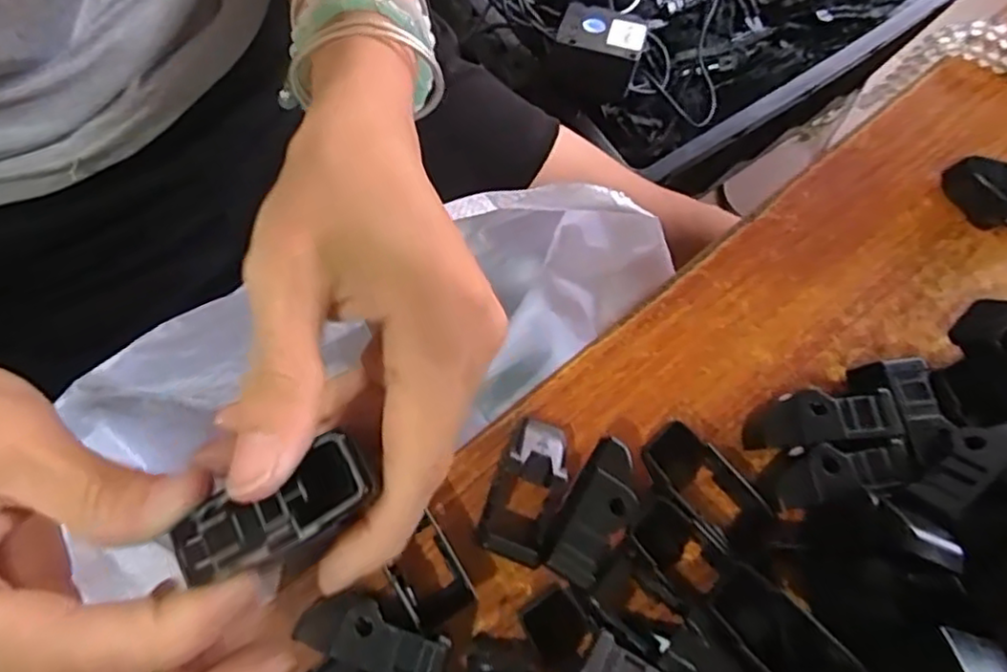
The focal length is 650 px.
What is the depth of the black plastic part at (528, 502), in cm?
23.5
